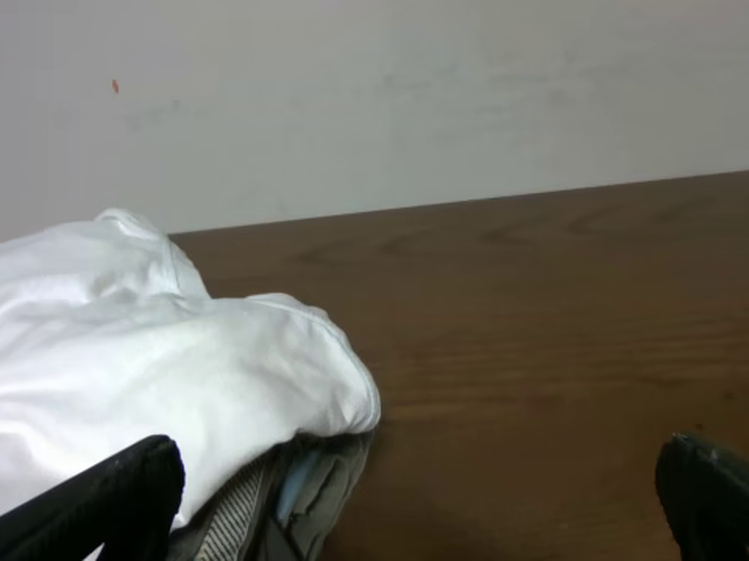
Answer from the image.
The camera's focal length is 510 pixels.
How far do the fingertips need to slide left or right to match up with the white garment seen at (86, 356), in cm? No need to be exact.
Roughly 15 centimetres to the left for the white garment seen at (86, 356).

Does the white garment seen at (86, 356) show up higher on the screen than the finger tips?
Yes.

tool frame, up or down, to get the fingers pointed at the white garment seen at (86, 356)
For pointing at the white garment seen at (86, 356), the required vertical shift in the gripper's own frame is down.

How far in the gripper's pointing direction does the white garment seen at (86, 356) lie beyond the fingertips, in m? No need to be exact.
Close to 0.11 metres.

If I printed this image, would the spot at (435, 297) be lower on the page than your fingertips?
No.

